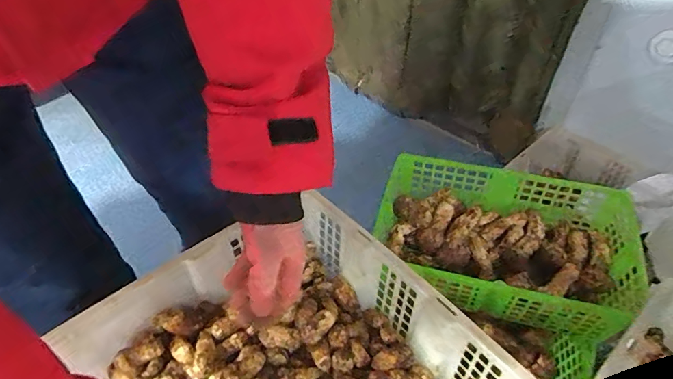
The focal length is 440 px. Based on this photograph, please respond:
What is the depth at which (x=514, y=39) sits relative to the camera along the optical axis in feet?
3.601

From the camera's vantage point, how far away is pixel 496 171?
28.15 inches

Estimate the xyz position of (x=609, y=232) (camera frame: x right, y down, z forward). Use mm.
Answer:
(401, 63, 650)

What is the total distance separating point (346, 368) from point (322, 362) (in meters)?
0.027

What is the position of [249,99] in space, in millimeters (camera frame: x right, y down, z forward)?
(-69, -72, 354)

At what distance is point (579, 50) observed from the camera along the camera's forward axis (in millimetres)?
1047

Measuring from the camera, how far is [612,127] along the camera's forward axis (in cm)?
106.3

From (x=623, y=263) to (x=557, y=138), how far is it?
24.57 inches

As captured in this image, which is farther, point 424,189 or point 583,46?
point 583,46

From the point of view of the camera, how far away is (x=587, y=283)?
0.613 meters

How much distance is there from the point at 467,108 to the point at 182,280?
1.050 meters

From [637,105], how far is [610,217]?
1.657ft

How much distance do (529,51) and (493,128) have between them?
0.876 ft

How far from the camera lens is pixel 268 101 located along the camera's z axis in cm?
35.5

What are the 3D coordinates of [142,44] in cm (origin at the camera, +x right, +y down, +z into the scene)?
(-21.1, -15.8, 48.2)

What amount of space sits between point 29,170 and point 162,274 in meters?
0.176

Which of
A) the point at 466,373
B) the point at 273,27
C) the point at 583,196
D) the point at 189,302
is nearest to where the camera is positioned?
the point at 273,27

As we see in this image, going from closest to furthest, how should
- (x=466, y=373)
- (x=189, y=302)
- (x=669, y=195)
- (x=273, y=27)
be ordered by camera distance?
(x=273, y=27) < (x=466, y=373) < (x=189, y=302) < (x=669, y=195)

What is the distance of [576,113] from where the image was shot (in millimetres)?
1110

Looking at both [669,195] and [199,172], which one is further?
[669,195]

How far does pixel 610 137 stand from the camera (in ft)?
3.507

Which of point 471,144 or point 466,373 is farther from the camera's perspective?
point 471,144

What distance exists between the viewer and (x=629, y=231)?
636mm
